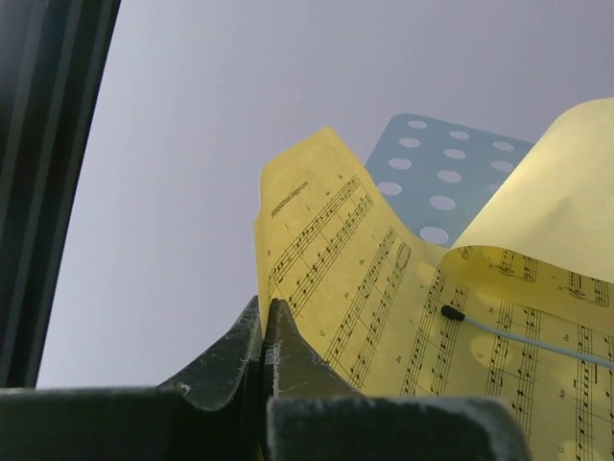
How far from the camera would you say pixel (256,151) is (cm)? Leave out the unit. 57.1
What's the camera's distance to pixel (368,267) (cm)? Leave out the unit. 22.6
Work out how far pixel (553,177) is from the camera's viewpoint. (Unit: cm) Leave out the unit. 25.1
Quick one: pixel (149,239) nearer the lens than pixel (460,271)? no
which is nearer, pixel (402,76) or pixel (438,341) pixel (438,341)
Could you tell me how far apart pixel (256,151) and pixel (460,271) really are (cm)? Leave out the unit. 37.1
